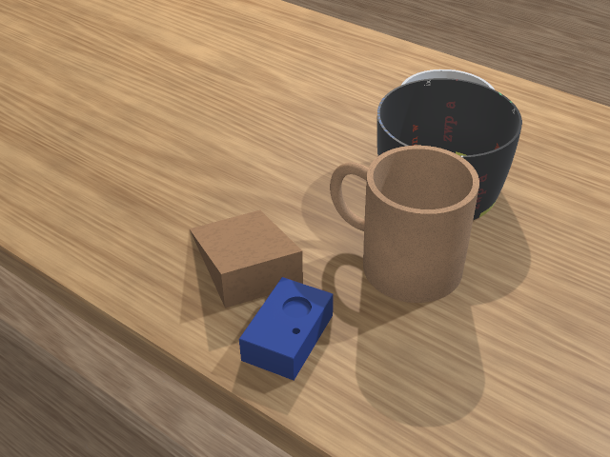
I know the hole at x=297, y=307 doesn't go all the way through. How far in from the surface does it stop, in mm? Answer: 4 mm
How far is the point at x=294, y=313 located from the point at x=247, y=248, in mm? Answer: 77 mm
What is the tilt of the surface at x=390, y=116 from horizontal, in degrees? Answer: 86°
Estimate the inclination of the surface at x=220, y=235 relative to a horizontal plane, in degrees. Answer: 20°
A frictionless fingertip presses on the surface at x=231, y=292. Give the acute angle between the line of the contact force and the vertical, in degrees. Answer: 90°
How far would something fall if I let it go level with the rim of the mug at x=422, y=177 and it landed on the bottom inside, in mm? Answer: 92 mm
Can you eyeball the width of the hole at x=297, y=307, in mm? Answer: 22 mm
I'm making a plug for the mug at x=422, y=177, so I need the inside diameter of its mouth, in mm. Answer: 76 mm
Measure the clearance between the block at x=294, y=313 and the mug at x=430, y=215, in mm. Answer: 46 mm
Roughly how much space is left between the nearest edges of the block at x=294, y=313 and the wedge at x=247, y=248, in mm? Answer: 8 mm
